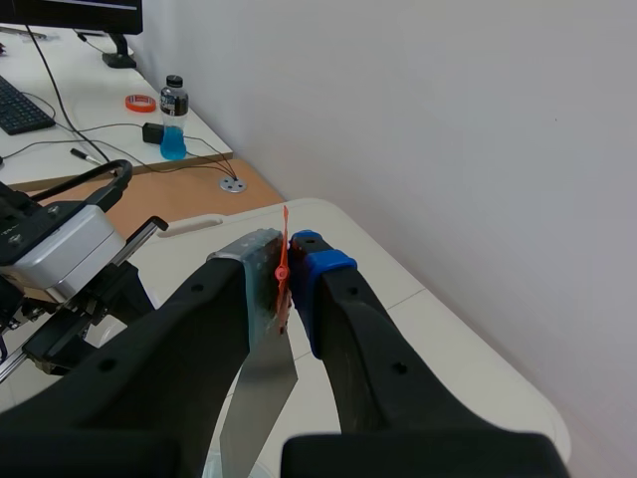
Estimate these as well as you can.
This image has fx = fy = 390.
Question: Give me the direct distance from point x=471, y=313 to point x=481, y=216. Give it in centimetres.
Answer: about 19.5 cm

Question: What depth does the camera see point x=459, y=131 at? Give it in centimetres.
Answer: about 65.2 cm

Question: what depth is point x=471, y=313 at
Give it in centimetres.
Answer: about 74.1 cm

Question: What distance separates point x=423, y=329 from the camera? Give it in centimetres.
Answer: about 57.3 cm

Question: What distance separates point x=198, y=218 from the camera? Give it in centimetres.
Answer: about 63.1 cm

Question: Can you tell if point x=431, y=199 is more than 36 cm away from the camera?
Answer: yes

